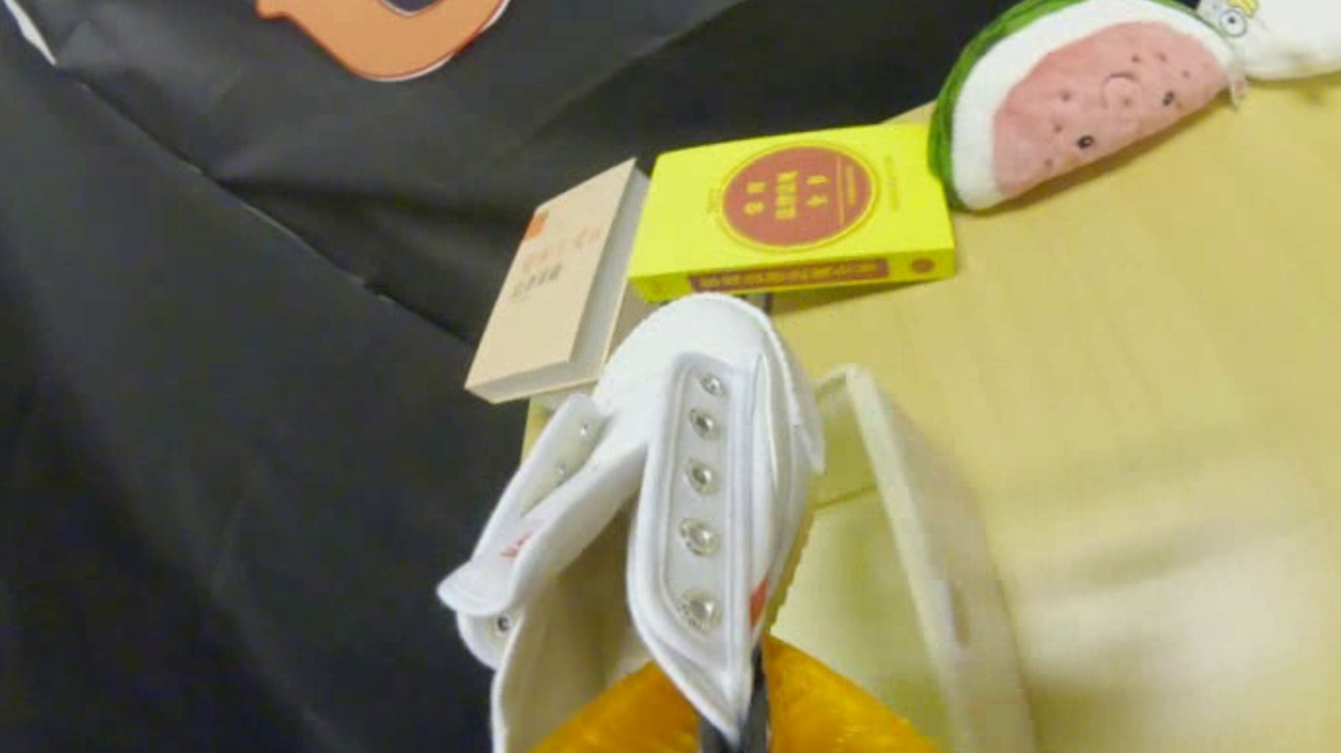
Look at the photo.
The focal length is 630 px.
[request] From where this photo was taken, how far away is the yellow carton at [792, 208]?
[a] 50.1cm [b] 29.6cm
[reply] [a] 50.1cm
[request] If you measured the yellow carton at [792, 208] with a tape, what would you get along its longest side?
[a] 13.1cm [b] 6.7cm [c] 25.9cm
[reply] [c] 25.9cm
